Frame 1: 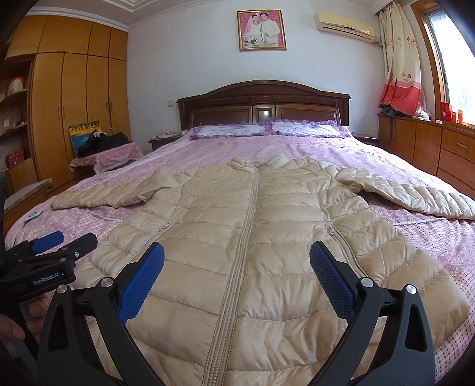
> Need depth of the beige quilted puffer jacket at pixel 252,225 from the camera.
0.25 m
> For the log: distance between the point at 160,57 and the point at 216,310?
2.75 m
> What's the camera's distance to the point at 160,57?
1.81 m
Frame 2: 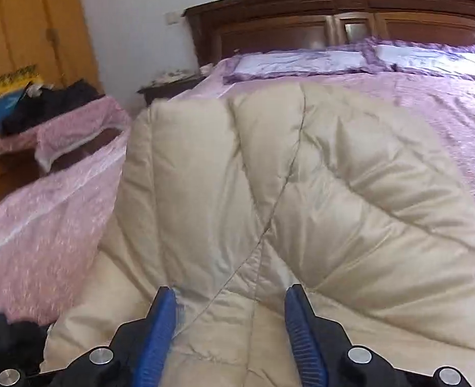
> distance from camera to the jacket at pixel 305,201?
0.13 m
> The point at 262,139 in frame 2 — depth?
0.15 m
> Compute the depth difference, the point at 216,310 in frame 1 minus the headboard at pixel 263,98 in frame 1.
-1.72 m
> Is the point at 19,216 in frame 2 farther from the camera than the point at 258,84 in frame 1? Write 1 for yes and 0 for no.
0
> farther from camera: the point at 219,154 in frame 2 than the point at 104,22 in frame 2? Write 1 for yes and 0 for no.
0
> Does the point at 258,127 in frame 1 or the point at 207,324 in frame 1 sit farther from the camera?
the point at 258,127 in frame 1
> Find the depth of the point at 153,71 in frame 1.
1.90 m
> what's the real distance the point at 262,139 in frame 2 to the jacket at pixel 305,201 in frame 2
0.04 m
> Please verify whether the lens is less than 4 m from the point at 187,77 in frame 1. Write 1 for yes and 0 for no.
1
